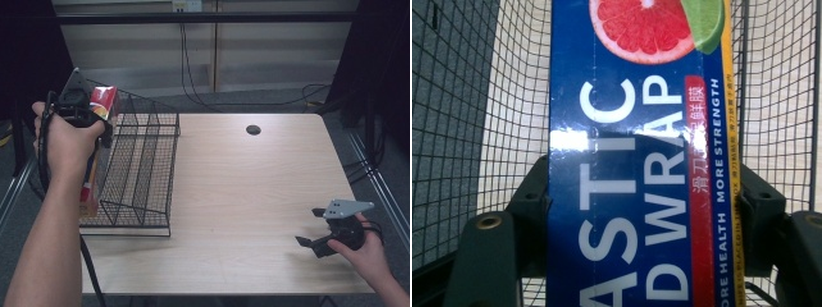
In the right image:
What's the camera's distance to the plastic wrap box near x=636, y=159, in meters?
It's 0.064m away.

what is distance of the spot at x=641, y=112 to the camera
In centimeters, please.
Close to 6.5cm.

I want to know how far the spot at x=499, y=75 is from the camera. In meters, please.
Looks like 0.331m.

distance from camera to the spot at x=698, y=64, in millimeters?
67mm from the camera.

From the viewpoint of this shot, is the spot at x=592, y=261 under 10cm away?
Yep.

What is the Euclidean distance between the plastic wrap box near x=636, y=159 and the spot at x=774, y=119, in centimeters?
Around 33.6cm, point to point.

